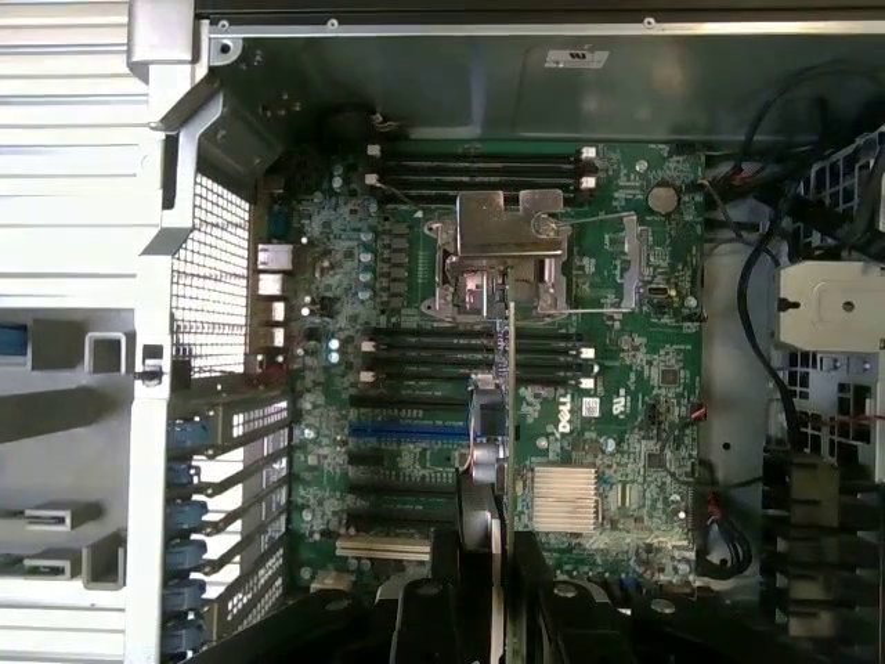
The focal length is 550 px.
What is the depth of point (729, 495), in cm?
37.7
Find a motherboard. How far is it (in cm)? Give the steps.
Location: (425, 242)
Edge pixels: (286, 367), (700, 367)
Apparent span = 700 - 286 = 414 px
Actual span ≈ 29.1 cm
Distance from the camera = focal length * actual span / apparent span = 550 * 29.1 / 414 = 38.7 cm
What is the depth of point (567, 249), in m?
0.376
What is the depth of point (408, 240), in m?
0.387
